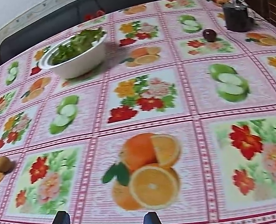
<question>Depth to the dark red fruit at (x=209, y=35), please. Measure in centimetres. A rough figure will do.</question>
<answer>35</answer>
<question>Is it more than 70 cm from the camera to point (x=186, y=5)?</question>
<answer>no</answer>
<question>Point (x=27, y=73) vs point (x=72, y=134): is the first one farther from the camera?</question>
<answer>yes</answer>
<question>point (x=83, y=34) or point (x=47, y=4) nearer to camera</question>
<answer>point (x=83, y=34)</answer>
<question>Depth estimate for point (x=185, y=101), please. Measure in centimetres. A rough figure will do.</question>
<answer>25</answer>
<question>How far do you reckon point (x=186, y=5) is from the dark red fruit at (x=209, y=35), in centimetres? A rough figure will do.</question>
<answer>19</answer>
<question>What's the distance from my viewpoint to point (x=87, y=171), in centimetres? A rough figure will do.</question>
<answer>20</answer>
